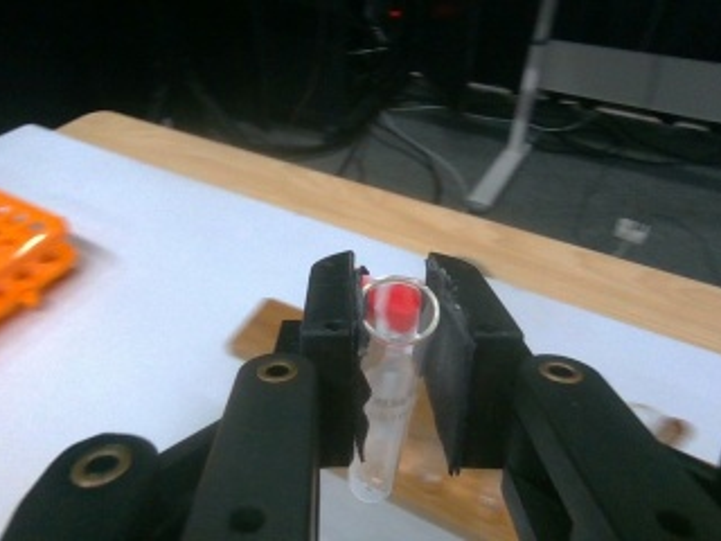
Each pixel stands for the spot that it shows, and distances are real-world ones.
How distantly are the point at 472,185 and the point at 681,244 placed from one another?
60.3cm

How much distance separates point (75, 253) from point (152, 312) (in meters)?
0.11

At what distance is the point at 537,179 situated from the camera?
1.60m

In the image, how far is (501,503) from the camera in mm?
242

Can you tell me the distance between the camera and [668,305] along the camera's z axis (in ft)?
1.27

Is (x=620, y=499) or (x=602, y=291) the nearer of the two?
(x=620, y=499)

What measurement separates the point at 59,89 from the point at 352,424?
1.50m

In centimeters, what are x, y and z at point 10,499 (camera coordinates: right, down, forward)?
(-19.1, 12.5, 25.6)

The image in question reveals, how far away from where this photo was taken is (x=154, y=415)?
11.55 inches

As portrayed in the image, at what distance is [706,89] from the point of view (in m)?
1.34

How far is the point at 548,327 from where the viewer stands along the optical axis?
0.35m

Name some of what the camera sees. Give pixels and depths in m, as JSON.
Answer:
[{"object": "wooden rack", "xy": [429, 474], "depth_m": 0.252}, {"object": "red cap", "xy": [395, 307], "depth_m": 0.087}]

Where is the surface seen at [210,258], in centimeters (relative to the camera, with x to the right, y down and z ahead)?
(-12.4, -1.0, 40.0)

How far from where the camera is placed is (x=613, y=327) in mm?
349

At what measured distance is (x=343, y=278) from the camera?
9.1 centimetres

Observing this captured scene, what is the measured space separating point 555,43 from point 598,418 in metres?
1.64

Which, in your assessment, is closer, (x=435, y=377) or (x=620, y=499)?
(x=620, y=499)

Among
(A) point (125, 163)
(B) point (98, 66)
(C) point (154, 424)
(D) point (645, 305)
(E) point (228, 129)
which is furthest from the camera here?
(E) point (228, 129)
